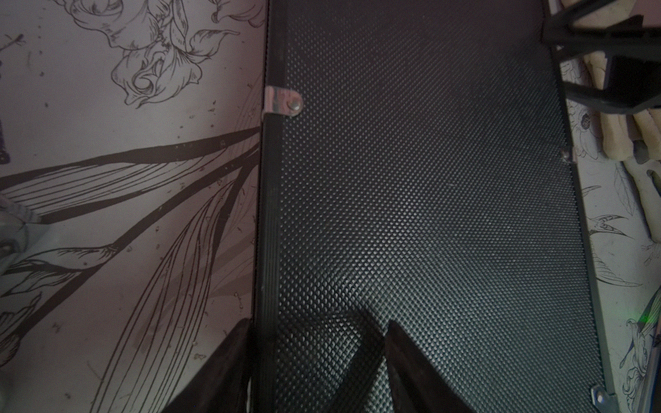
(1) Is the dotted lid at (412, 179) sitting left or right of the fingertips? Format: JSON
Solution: {"result": "right"}
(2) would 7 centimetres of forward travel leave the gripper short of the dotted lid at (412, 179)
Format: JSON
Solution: {"result": false}
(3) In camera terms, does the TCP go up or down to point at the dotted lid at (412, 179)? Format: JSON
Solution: {"result": "up"}
